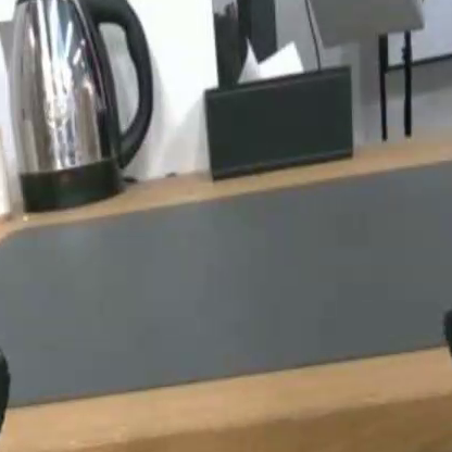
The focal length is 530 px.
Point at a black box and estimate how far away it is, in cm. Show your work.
Location: (286, 121)
Edges: (208, 135), (351, 110)
Size in pixels = √((351 - 208)² + (135 - 110)²) = 145 px
Actual size ≈ 19.9 cm
Depth = focal length × actual size / size in pixels = 530 × 19.9 / 145 = 72.7 cm
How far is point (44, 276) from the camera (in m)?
0.433
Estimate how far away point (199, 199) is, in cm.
63.4
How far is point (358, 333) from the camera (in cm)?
25.5
